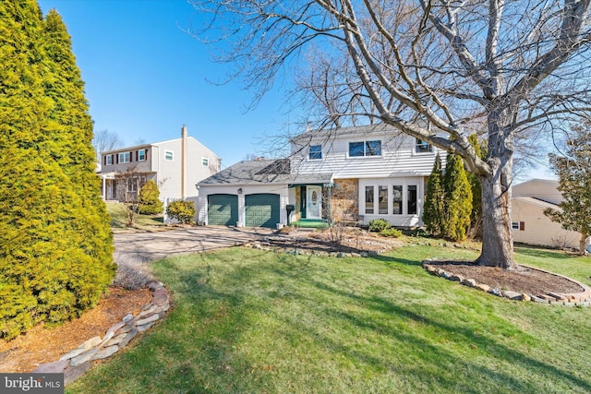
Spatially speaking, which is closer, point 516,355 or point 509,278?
point 516,355

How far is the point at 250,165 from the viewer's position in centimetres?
1661

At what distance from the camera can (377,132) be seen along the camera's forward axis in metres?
13.0

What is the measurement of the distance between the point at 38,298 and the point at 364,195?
41.3 ft

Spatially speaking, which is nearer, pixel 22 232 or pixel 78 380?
pixel 78 380

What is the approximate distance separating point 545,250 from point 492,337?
10385 millimetres

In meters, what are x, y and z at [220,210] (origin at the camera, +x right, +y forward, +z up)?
(-4.55, 14.83, -0.84)

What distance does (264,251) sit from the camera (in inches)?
299

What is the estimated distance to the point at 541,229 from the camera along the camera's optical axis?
441 inches

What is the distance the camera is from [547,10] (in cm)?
373

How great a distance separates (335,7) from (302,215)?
10521mm

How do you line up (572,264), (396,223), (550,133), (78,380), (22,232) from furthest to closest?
(396,223) → (572,264) → (550,133) → (22,232) → (78,380)

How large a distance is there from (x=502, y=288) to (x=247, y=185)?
1161 centimetres

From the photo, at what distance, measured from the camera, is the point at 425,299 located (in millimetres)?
4113

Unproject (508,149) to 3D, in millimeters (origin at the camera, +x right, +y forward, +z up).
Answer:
(4957, 5715, 1118)

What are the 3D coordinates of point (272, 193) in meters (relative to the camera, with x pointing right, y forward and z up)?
(-1.25, 13.59, 0.20)

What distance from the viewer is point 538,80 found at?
4625 millimetres

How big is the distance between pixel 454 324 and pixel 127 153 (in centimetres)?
2812

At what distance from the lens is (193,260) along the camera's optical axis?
644 centimetres

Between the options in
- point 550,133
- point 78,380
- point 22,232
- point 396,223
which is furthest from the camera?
point 396,223

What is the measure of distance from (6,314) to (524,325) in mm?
6339

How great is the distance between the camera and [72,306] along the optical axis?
3.17 m

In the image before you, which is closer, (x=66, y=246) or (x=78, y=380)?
(x=78, y=380)
